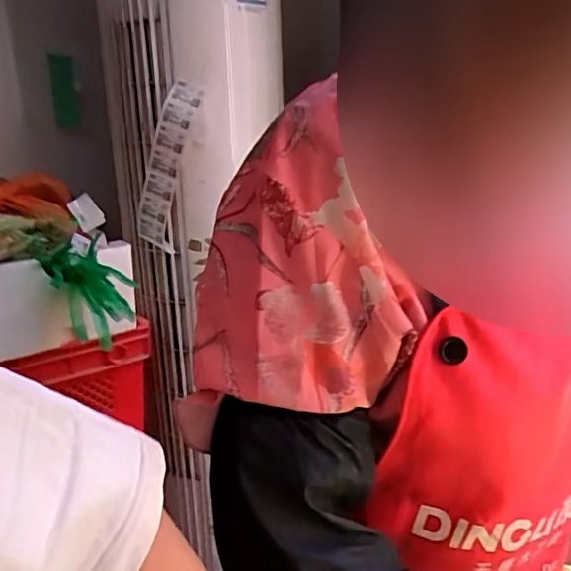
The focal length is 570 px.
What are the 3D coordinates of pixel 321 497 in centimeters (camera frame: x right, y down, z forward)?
(2.4, 14.3, 38.8)

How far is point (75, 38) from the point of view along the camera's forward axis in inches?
45.36

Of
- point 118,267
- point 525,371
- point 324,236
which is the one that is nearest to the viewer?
point 324,236

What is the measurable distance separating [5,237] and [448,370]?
0.77 meters

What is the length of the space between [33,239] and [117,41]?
39.5 centimetres

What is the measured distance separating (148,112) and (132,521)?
0.85 m

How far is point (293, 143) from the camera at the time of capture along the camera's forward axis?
0.38m

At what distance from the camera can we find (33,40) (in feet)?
4.08

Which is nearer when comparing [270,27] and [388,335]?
[388,335]

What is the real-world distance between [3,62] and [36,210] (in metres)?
0.42

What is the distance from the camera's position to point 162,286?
1.11 metres

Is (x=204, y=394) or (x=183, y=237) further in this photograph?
(x=183, y=237)

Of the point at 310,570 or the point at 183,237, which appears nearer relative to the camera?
the point at 310,570

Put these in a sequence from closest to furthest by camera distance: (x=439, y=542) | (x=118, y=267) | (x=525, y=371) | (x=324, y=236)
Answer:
(x=324, y=236), (x=525, y=371), (x=439, y=542), (x=118, y=267)

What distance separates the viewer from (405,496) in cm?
43.3

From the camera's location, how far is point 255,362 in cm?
37.7

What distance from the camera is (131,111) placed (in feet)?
3.42

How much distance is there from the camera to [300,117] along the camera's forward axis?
1.277 ft

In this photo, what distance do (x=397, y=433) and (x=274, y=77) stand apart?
867 millimetres

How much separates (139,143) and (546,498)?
2.846ft

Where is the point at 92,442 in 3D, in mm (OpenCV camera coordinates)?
(-95, 77, 281)

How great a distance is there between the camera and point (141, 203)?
1040 mm

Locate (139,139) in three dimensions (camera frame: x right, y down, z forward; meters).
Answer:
(-0.264, -0.264, 1.040)
